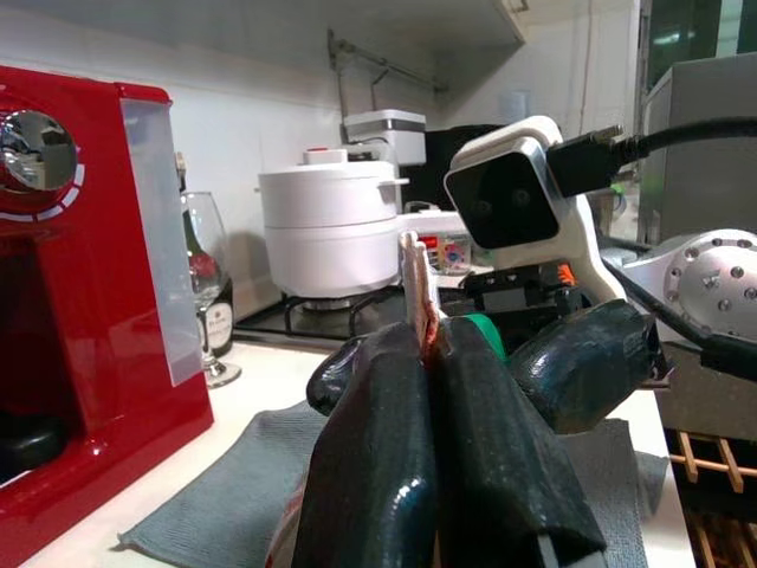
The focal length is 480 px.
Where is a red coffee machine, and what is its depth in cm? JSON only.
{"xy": [103, 393], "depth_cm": 32.8}
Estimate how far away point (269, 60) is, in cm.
81.6
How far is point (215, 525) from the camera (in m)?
0.302
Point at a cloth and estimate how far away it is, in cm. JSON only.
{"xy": [219, 523], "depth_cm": 30.3}
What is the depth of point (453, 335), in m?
0.084
